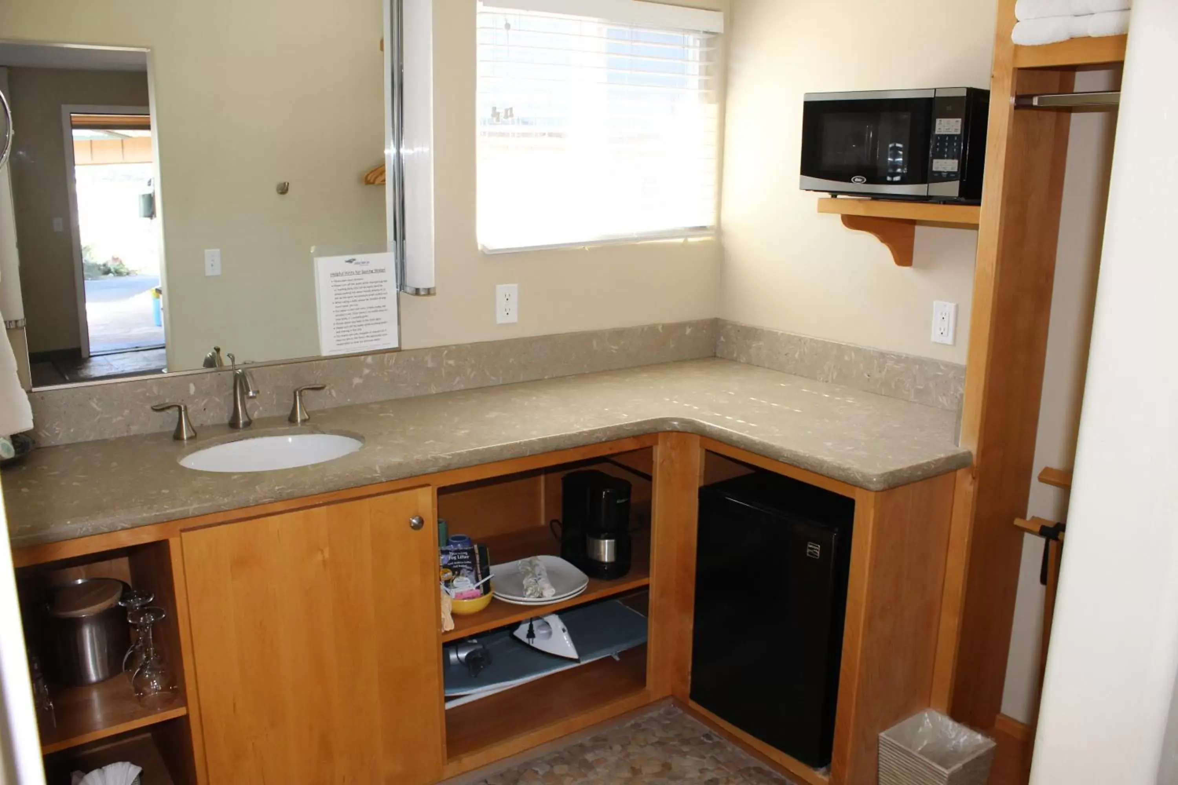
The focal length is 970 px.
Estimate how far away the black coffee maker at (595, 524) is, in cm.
264.1
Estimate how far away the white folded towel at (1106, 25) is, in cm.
172.6
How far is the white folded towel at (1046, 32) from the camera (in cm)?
186.6
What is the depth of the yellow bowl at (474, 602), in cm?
239.6
